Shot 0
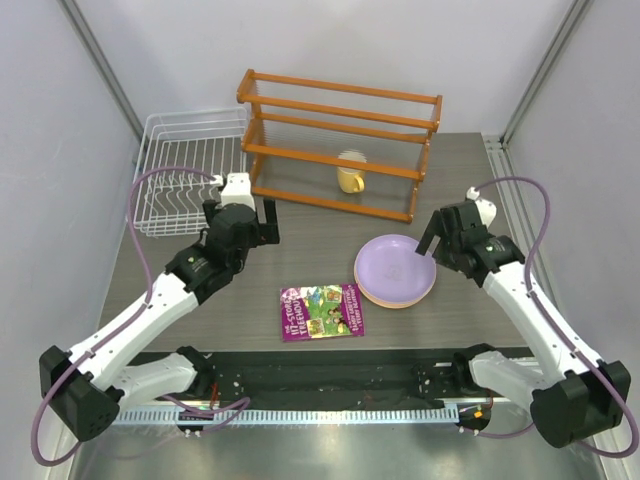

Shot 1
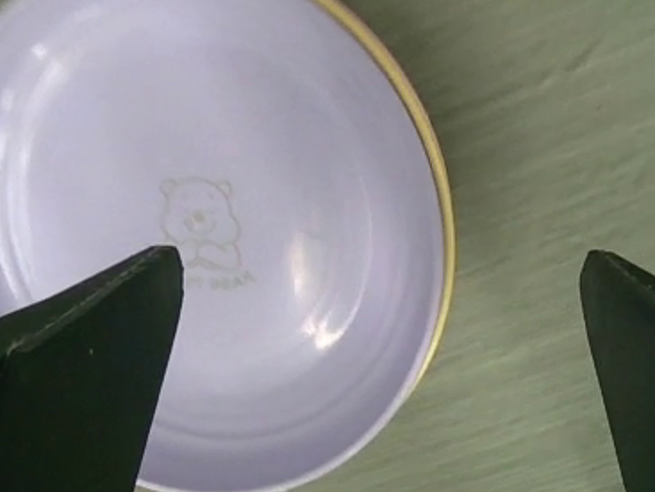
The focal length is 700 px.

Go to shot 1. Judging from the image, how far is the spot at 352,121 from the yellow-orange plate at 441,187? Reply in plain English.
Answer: Straight-line distance, the spot at 352,121 to the yellow-orange plate at 441,187: 44 mm.
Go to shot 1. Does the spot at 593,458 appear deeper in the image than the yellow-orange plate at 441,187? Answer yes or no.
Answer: yes
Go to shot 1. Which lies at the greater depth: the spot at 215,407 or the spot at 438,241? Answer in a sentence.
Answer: Out of the spot at 215,407 and the spot at 438,241, the one further from the camera is the spot at 215,407.
